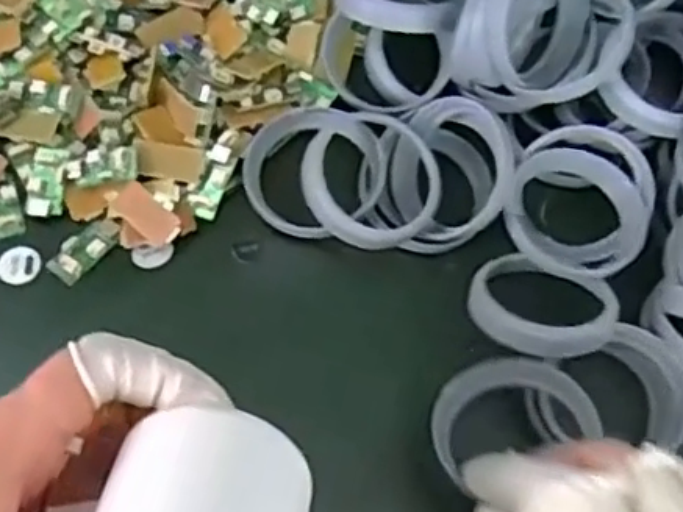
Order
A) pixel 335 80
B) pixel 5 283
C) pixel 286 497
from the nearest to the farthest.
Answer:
pixel 286 497 → pixel 5 283 → pixel 335 80

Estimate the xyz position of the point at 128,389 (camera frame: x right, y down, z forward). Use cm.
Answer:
(-6.1, 3.8, 25.2)

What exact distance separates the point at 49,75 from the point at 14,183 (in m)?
0.055

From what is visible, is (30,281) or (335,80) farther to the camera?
(335,80)

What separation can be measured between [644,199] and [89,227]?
9.43 inches

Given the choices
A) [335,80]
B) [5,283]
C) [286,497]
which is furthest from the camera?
[335,80]

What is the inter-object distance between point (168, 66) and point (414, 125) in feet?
0.387

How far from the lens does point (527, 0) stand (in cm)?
39.8

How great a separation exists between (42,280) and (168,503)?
0.177 metres

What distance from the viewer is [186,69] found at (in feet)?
1.330

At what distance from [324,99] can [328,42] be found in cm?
2.9

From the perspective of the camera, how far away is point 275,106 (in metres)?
0.395

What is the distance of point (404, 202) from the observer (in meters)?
0.396

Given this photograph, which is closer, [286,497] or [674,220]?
[286,497]

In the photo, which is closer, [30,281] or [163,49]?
[30,281]

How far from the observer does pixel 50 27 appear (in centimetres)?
40.1

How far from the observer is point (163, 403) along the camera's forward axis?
0.255 meters

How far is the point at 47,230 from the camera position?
0.374 metres

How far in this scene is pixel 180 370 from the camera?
0.842ft

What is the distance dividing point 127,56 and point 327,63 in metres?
0.092

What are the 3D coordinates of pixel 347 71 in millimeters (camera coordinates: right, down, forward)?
(3, -86, 413)

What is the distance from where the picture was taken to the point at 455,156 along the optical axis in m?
0.402

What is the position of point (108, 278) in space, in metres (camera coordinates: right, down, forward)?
(-0.098, 0.009, 0.369)
